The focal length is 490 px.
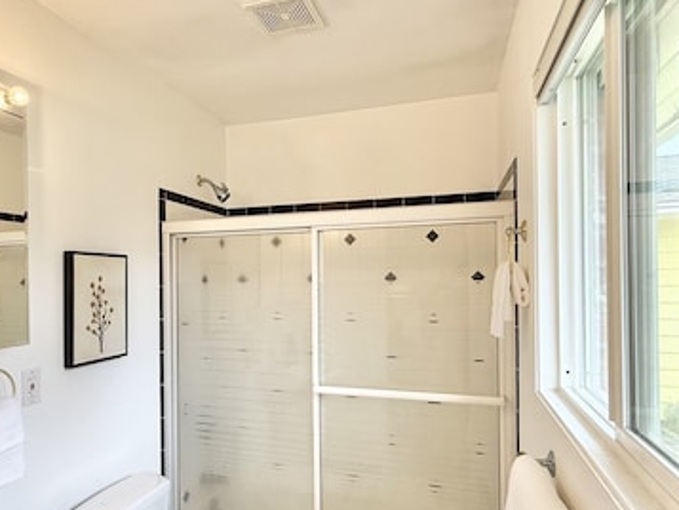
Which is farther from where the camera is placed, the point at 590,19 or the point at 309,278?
the point at 309,278

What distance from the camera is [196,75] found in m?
2.30

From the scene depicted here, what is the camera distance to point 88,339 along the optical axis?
1750mm

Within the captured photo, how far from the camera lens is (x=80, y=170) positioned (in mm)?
1774

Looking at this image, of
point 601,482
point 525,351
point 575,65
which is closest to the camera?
point 601,482

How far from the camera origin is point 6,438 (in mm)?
1309

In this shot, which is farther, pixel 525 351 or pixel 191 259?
pixel 191 259

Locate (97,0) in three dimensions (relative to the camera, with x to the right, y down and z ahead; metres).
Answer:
(-0.86, -0.89, 1.66)

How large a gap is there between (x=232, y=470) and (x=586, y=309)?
182 cm

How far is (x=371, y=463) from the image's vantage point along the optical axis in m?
2.26

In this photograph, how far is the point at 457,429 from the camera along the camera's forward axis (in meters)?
2.18

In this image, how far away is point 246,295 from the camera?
2440mm

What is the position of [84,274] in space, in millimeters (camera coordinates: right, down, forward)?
(-983, 79, 1741)

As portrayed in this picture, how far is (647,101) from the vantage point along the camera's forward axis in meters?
0.99

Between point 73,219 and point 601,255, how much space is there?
5.57 feet

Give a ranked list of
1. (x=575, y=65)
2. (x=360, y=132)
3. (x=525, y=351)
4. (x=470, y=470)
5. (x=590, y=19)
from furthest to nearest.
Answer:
1. (x=360, y=132)
2. (x=470, y=470)
3. (x=525, y=351)
4. (x=575, y=65)
5. (x=590, y=19)

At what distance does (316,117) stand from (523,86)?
4.51ft

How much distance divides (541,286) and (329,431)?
1.27m

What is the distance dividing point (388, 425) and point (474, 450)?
0.37 m

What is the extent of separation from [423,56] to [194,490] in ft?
7.73

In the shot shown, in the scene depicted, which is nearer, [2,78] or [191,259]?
[2,78]

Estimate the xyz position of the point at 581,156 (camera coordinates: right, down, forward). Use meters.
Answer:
(0.63, -0.26, 1.42)

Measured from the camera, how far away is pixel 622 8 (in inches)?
41.5
